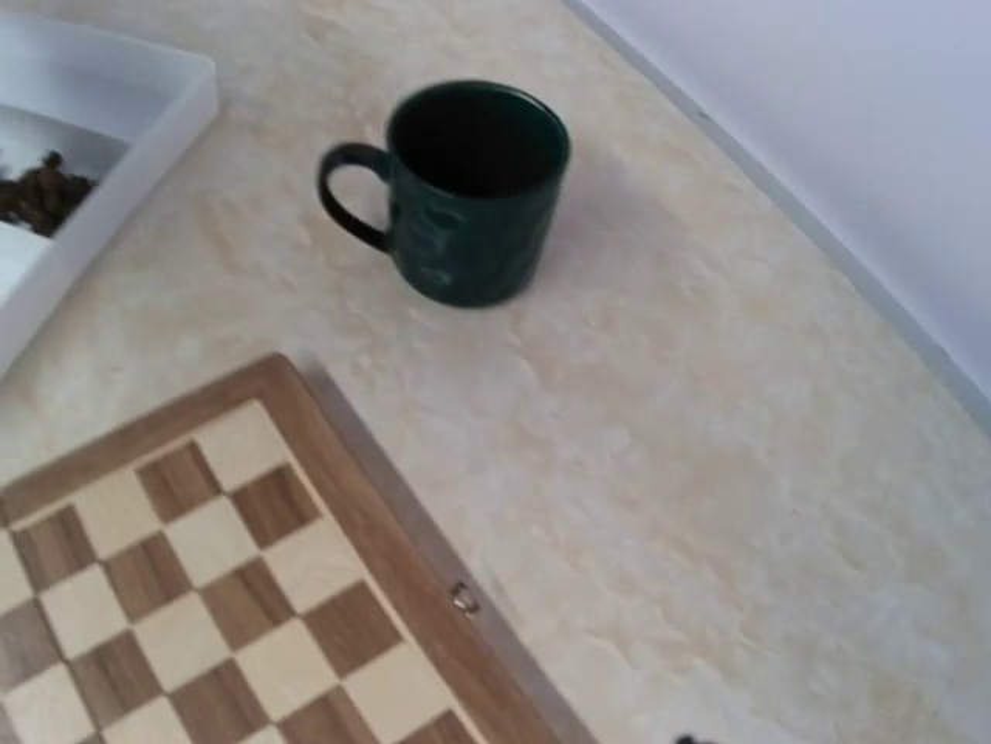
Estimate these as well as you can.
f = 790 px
### Measured side to side, is the dark mug larger than 2 inches? Yes or no?
Yes

### The board or the dark mug: which one is nearer the camera?
board

### Please tell me the depth of the white tray as seen from the camera. Give it in inches. Number only.
18.8

